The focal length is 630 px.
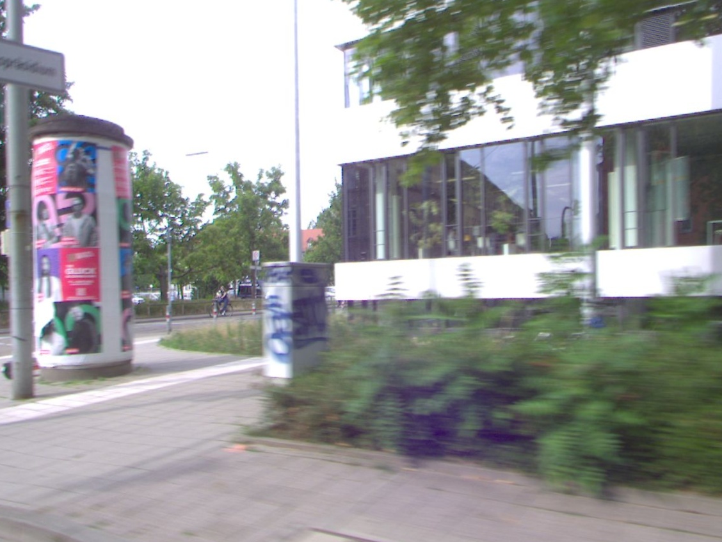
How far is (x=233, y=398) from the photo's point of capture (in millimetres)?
7958

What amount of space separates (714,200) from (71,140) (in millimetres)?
21089

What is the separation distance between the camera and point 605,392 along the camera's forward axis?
408 cm

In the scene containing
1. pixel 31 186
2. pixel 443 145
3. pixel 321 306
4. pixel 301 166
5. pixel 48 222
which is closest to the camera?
pixel 321 306

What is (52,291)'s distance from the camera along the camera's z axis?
32.7ft

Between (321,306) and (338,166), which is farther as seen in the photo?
(338,166)

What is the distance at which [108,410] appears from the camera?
7.64 metres

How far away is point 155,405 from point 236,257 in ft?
131

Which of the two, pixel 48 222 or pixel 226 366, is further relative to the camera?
pixel 226 366

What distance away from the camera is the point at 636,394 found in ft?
14.9

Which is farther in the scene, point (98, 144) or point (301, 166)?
point (301, 166)

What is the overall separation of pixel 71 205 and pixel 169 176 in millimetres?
32115

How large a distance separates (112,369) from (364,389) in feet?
22.1

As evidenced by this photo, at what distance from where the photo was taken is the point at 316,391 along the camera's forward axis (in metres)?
5.48

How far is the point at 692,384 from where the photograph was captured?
13.3 feet

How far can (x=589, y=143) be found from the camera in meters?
6.37

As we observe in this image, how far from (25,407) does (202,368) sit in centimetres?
329

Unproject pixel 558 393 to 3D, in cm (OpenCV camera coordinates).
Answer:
(135, 80, 427)

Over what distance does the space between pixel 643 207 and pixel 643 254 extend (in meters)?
1.16

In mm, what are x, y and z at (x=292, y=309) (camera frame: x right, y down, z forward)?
(-706, 382, 6501)

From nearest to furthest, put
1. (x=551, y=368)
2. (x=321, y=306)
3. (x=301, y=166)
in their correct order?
1. (x=551, y=368)
2. (x=321, y=306)
3. (x=301, y=166)

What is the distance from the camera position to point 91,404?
8004 millimetres

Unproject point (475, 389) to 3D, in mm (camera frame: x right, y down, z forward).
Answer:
(824, 821, 4491)
